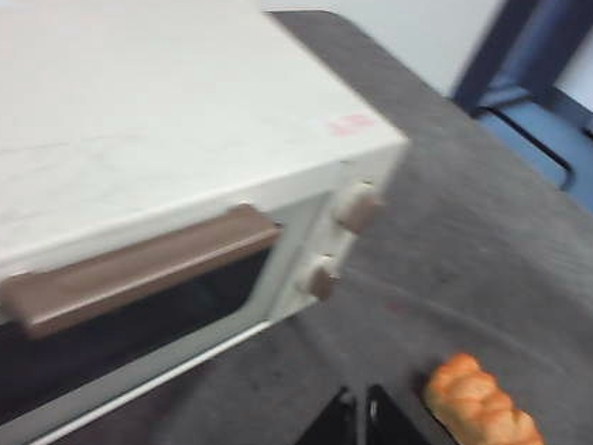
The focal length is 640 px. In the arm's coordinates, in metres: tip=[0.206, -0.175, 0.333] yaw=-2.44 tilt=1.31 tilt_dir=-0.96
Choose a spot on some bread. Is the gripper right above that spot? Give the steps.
Bread: pixel (497, 434)
Spot straight below the gripper: below the image
Error right in the image ≈ 0.207 m
Error up in the image ≈ 0.244 m
Image right, in the arm's axes = (cos(yaw), sin(yaw)) = (cos(-2.44), sin(-2.44)) = (-0.764, -0.645)
Image up, in the arm's axes = (-sin(yaw), cos(yaw)) = (0.645, -0.764)
Move = error right × image right + error up × image up = 0.207 × (-0.764, -0.645) + 0.244 × (0.645, -0.764) = (-0.001, -0.320) m
Goal = tip + move = (0.206, -0.175) + (-0.001, -0.320) = (0.205, -0.495) m
Length of the move = √((-0.001)² + (-0.320)²) = 0.320 m
Lined up (within 0.02 m)? 0.320 ≥ 0.02, so no
